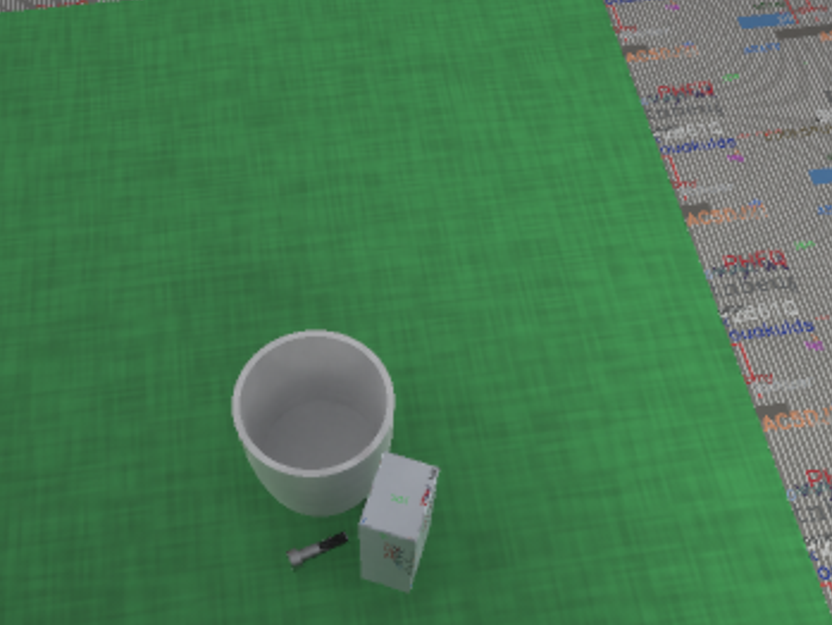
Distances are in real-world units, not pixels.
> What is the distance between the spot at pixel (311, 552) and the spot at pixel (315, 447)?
65 millimeters
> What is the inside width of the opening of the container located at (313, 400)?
78 millimeters
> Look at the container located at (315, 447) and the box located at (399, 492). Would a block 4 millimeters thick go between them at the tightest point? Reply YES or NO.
YES
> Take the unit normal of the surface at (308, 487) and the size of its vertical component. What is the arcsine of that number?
0 deg
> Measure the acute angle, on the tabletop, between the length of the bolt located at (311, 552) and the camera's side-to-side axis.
26 deg
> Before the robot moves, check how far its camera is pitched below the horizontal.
59 deg
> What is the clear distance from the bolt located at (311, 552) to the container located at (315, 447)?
11 millimeters
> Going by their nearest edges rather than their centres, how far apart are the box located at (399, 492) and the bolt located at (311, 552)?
13 millimeters
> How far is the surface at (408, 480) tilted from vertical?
90 deg
